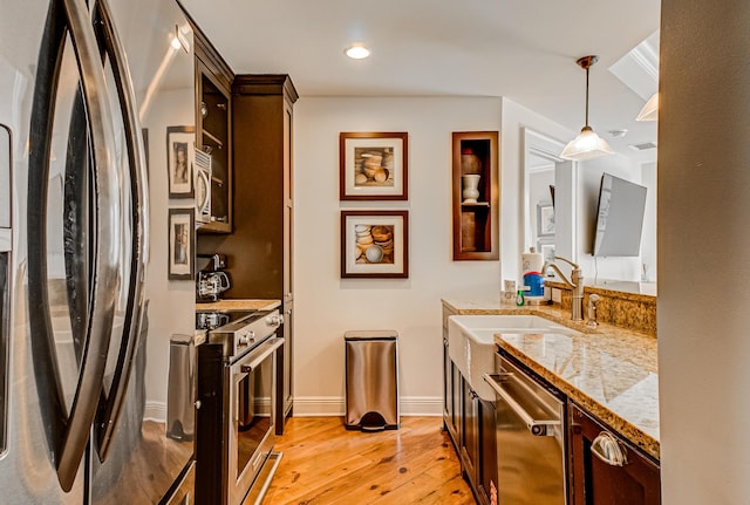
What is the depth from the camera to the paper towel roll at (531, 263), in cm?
320.3
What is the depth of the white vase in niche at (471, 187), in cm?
368.6
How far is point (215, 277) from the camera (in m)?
3.158
